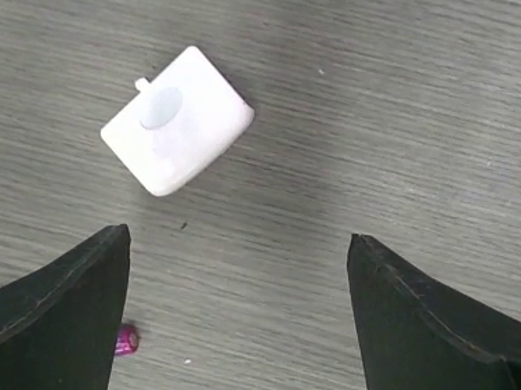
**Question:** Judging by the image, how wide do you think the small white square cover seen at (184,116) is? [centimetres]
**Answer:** Close to 4.8 centimetres.

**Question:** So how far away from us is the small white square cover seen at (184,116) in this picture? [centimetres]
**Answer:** Close to 19.4 centimetres.

